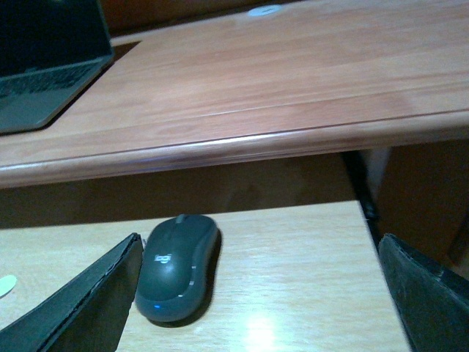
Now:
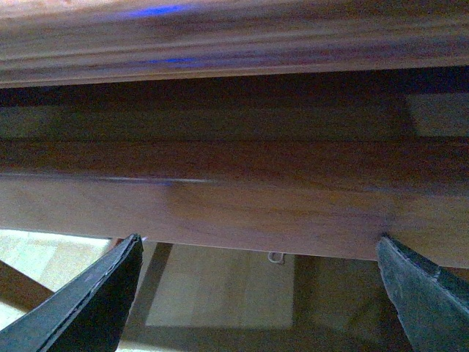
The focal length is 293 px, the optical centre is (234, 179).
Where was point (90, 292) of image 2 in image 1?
on the gripper
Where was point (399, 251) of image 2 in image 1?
on the gripper
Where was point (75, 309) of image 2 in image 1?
on the gripper
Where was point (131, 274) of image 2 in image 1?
on the gripper
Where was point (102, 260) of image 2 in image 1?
on the gripper
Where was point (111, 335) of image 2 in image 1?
on the gripper
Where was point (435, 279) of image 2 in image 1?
on the gripper
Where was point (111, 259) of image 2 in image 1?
on the gripper
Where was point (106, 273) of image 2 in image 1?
on the gripper
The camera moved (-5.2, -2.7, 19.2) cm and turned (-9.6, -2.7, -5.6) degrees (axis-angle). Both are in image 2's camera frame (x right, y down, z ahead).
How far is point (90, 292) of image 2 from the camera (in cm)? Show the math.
In image 1: it moves with the camera, so can't triangulate
Depth: about 7.0 cm
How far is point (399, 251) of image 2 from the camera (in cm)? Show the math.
In image 1: it moves with the camera, so can't triangulate
Depth: about 8.9 cm
